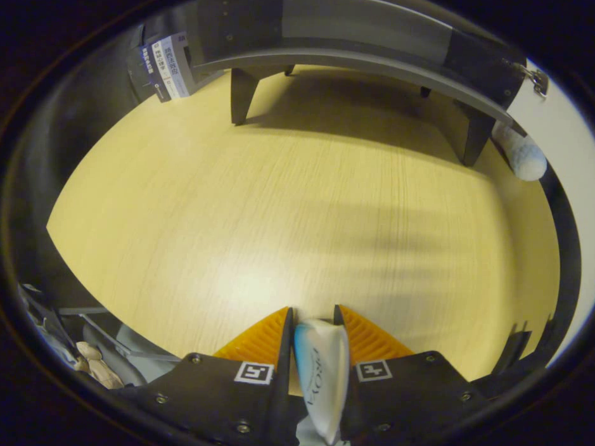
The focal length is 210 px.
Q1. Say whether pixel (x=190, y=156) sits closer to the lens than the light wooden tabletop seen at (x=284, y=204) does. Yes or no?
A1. no

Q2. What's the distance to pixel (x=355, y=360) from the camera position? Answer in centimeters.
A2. 7.3 centimeters

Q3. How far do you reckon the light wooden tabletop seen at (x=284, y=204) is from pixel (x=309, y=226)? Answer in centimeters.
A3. 3.3 centimeters

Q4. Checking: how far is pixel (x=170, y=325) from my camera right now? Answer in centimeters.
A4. 14.4 centimeters

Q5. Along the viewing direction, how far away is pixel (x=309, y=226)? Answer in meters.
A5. 0.173 meters

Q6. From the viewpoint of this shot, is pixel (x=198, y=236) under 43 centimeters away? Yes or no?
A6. yes

